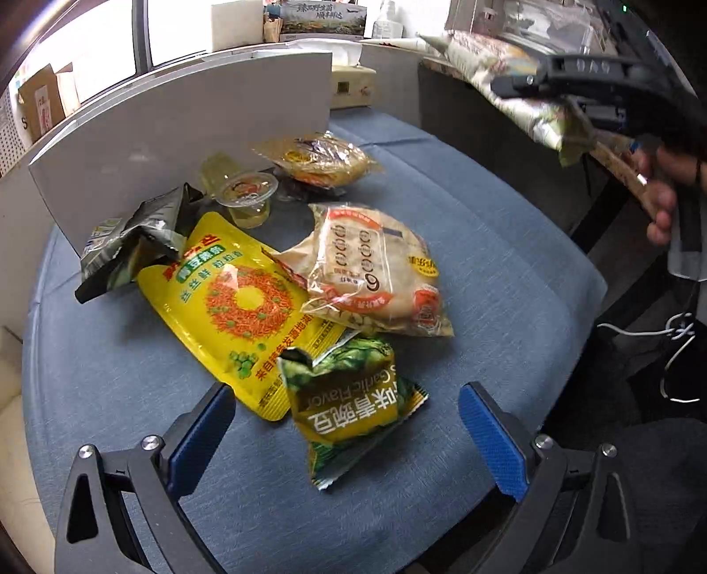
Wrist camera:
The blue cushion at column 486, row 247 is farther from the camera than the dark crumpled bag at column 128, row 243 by 8.8cm.
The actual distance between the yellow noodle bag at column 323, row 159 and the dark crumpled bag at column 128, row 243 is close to 15.2cm.
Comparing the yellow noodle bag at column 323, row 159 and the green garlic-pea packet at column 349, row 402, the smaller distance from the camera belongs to the green garlic-pea packet.
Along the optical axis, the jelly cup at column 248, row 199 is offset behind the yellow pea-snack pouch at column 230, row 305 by 3.4cm.
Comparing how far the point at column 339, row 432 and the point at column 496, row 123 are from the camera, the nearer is the point at column 339, row 432.
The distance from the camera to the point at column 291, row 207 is 20.7cm.
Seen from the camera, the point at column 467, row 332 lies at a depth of 15.8cm.
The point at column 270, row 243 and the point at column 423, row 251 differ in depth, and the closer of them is the point at column 423, row 251.
